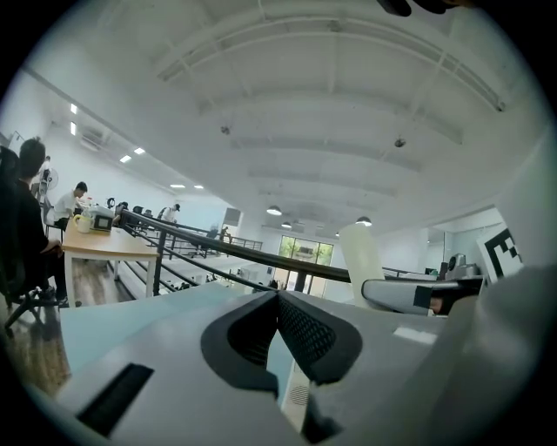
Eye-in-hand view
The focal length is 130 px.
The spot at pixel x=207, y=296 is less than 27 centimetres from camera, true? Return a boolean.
false
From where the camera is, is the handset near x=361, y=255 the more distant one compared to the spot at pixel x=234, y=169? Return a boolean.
false
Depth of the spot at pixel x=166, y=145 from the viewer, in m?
2.016 metres
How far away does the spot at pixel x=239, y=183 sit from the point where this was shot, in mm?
4609 millimetres
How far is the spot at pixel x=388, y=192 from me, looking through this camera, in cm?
355.8 centimetres
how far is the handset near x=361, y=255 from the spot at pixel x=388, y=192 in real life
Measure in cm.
500.1 centimetres
